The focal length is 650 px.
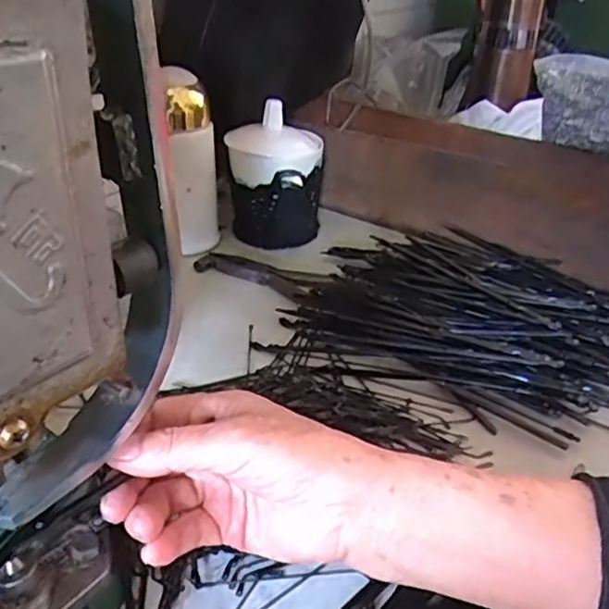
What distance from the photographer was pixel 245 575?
0.325 metres

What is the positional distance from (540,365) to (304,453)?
0.739 feet

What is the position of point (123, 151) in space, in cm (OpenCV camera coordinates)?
(-6.5, -5.5, 23.6)

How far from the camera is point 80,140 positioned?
0.184m

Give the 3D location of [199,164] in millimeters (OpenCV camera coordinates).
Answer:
(-94, -125, 583)

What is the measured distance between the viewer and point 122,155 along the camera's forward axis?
237 mm

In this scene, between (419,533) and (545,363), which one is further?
(545,363)

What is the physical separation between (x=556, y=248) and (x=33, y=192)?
521 millimetres

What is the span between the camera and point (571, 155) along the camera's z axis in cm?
56.7

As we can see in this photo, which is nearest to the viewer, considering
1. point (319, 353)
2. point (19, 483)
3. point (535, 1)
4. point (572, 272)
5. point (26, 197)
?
point (26, 197)

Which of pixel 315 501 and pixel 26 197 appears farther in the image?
pixel 315 501

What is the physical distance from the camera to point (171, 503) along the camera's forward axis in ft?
0.968

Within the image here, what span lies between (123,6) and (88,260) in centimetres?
8.2

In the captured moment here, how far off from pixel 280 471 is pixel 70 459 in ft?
0.277

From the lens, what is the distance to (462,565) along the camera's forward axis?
0.278 meters

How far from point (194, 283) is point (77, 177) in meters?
0.383

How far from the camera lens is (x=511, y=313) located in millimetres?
481

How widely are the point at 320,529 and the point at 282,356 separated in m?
0.210

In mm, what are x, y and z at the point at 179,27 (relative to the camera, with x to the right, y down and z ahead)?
(-121, -268, 630)

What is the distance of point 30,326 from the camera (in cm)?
18.7

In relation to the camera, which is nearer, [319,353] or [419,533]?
[419,533]

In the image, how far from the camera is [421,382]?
0.450 m

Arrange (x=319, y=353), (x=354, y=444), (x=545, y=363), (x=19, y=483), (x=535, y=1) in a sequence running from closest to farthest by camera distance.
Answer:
(x=19, y=483)
(x=354, y=444)
(x=545, y=363)
(x=319, y=353)
(x=535, y=1)
